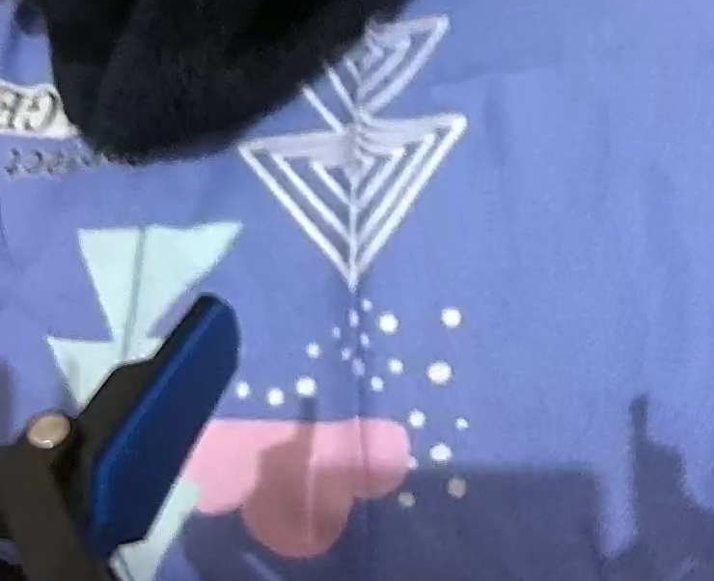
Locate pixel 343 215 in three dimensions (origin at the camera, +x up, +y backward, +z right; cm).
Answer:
(2.8, -22.3, -0.5)

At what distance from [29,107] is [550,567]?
335mm

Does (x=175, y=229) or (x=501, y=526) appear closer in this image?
(x=501, y=526)

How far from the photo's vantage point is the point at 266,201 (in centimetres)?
23.5

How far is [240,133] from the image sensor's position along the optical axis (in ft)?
0.828

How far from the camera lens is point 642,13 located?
8.62 inches

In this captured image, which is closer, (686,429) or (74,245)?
(686,429)

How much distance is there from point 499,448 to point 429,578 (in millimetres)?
51

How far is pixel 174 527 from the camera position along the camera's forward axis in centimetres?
20.1

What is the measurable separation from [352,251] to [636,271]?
101 mm

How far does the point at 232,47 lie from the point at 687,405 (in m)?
0.219

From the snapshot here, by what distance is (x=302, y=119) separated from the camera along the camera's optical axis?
24.7 centimetres

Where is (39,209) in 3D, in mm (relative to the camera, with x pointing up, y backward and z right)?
(29, -267, -162)

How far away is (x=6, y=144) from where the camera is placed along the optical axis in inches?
11.38

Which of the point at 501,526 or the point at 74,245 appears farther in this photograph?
the point at 74,245

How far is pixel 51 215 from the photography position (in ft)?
0.865

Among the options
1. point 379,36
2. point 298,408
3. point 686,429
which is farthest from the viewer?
point 379,36

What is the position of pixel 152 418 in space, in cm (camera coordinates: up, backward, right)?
(-2.2, -9.0, -3.3)

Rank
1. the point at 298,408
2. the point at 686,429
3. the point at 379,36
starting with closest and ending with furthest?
1. the point at 686,429
2. the point at 298,408
3. the point at 379,36

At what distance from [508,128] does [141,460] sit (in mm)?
185

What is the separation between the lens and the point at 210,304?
11.2 cm

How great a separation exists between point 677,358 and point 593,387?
0.030m

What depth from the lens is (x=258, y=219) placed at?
0.233 meters
